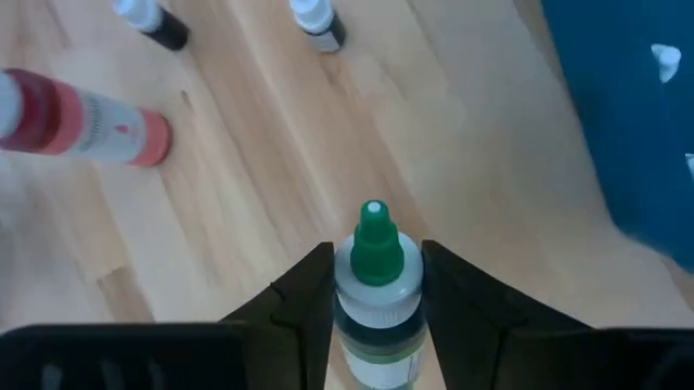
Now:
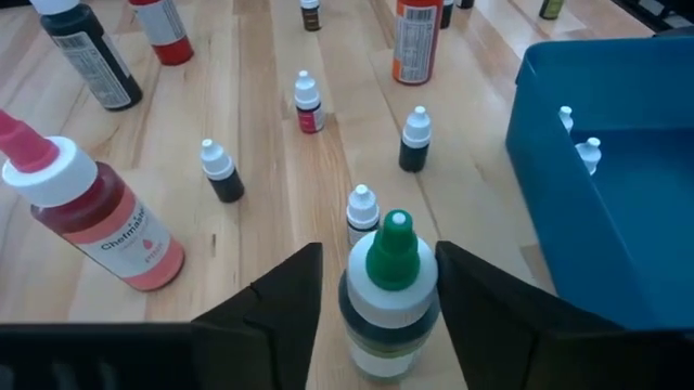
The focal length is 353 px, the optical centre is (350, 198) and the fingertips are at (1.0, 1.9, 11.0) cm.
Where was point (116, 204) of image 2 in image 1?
[60, 108]
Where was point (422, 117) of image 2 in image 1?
out of view
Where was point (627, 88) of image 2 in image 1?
out of view
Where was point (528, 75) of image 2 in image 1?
out of view
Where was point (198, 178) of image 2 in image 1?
[135, 32]
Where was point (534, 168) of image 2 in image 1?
out of view
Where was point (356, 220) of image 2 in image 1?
[308, 26]
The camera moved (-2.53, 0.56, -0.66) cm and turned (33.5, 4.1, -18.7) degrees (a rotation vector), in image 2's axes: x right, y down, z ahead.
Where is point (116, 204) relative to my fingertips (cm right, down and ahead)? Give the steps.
Same point in image 1: (60, 108)
Lens distortion: small
Corrected for the turn = (60, 108) rotated by (-33.5, -4.1, 18.7) degrees = (44, 221)
Parallax in x = 44 - 116 = -72 px
Pixels from centre = 44 - 350 = -306 px
Depth = (focal length * move right - pixels from centre * move ahead) / parallax = (353 * (-2.53) - (-306) * (-0.66)) / (-72) = (-893.09 - 201.96) / (-72) = -1095.05 / (-72) = 15.2 cm
Right of the camera: about -10.2 cm
Down from the camera: about 0.2 cm
Offset = (right, down, depth) - fingertips = (-10.2, 0.2, 15.2) - (1.0, 1.9, 11.0) = (-11.2, -1.7, 4.2) cm
If I closed now, would that point be between the fingertips? no
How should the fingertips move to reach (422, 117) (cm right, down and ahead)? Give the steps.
Same point in image 1: out of view, so can't triangulate
Estimated depth: about 21.6 cm
Right of the camera = (x - centre x) * depth / focal length = (422 - 350) * 21.6 / 353 = 4.4 cm
Down from the camera = (y - centre y) * depth / focal length = (117 - 198) * 21.6 / 353 = -5.0 cm
Offset = (right, down, depth) - fingertips = (4.4, -5.0, 21.6) - (1.0, 1.9, 11.0) = (3.4, -6.9, 10.6) cm
If I closed now, would that point be between the fingertips? no
